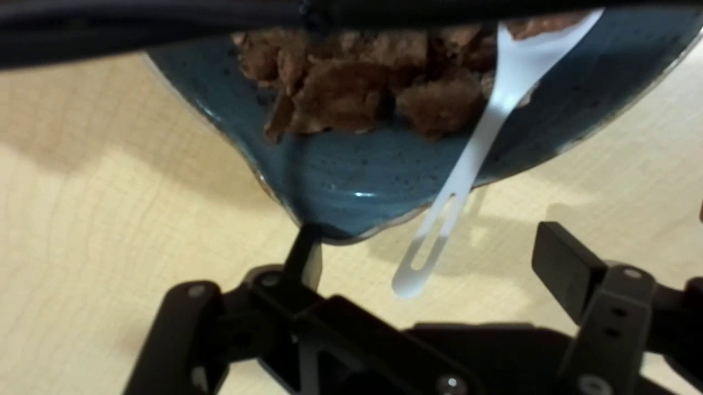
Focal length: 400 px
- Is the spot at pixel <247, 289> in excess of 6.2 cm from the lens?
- yep
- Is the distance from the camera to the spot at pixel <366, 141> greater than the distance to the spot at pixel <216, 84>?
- yep
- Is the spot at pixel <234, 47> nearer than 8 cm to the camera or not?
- nope
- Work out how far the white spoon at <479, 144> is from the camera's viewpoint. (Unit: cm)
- approx. 15.9 cm
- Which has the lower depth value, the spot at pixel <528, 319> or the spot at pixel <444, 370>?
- the spot at pixel <444, 370>
